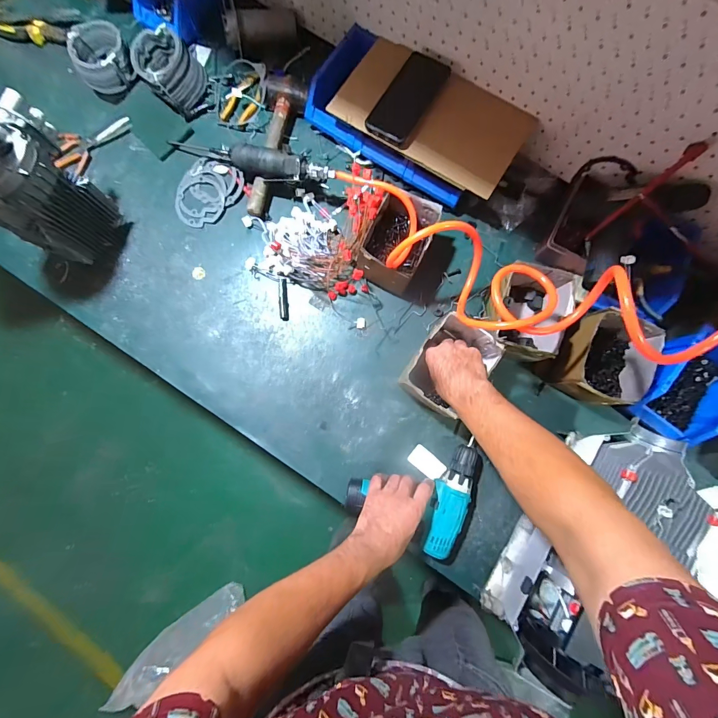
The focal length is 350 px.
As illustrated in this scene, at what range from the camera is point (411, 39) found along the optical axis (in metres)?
0.613

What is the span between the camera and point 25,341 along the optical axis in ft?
4.746

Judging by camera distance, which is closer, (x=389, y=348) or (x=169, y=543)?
(x=389, y=348)

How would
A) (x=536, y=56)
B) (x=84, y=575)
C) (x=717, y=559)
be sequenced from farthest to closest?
(x=84, y=575) → (x=717, y=559) → (x=536, y=56)

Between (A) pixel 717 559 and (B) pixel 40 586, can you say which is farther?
(B) pixel 40 586

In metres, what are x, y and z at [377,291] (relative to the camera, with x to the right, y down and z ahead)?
(0.035, -0.128, 0.663)

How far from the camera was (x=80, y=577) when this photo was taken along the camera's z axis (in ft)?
4.019

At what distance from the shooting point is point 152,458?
133.5 cm

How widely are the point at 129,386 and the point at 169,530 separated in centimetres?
57.6

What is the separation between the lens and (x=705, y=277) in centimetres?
64.1

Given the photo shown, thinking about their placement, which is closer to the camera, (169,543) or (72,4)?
(72,4)

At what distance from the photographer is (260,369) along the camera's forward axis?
2.134ft

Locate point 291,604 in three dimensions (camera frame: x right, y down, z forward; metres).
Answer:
(-0.070, 0.257, 0.366)

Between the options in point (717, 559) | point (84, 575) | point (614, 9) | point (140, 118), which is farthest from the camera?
point (84, 575)

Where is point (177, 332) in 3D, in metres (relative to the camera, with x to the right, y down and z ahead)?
(-0.344, -0.051, 0.663)

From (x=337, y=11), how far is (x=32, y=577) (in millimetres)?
1949

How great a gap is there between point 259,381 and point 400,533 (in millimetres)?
351

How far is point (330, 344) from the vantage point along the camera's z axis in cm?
65.4

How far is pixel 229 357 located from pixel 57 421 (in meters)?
1.181

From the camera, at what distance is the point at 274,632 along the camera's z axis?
0.336 meters

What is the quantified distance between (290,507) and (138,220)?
1032mm

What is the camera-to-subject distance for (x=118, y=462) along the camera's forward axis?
1322 millimetres

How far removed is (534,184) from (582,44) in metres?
0.216
